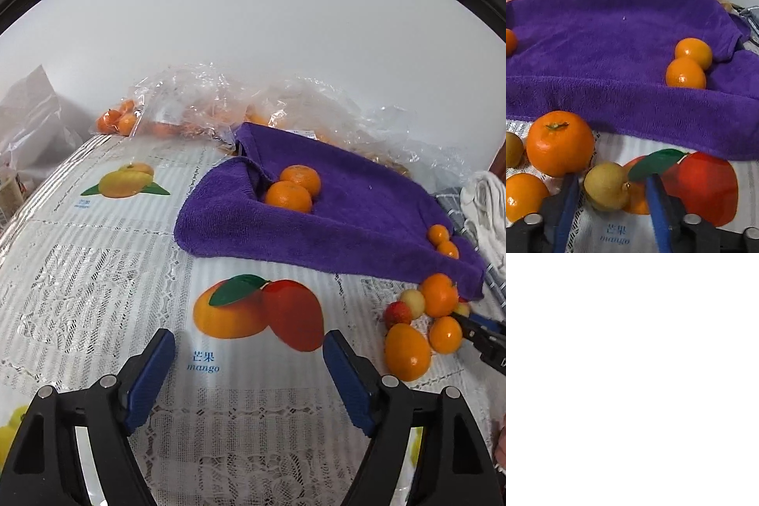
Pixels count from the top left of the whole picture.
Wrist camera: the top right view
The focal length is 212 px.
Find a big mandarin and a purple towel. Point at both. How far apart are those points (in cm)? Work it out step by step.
Big mandarin: pixel (560, 144), depth ~ 11.2 cm
Purple towel: pixel (608, 56), depth ~ 20.4 cm
Gap in the image plane ~ 8.2 cm
Depth gap = 20.4 - 11.2 = 9.2 cm
Straight-line distance = sqrt(gap in the image plane**2 + depth gap**2) = sqrt(8.2**2 + 9.2**2) = 12.3 cm
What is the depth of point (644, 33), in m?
0.229
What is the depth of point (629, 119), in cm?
14.1
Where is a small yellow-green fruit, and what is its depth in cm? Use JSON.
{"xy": [606, 190], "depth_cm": 10.7}
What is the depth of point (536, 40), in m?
0.240
